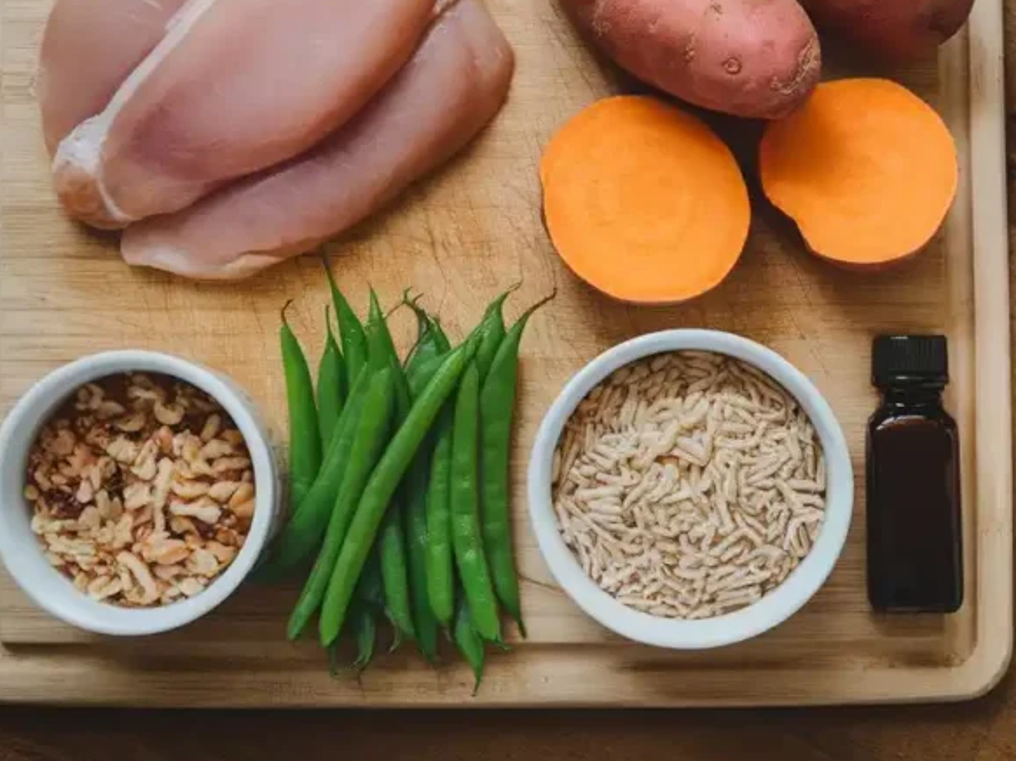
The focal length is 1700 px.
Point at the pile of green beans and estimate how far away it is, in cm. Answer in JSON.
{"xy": [400, 484], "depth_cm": 59.4}
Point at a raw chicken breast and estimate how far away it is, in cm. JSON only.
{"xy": [260, 65], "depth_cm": 58.5}
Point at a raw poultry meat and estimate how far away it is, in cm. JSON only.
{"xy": [262, 67], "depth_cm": 58.5}
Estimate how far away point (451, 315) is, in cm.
60.5
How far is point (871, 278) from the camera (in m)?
0.61
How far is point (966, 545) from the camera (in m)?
0.61
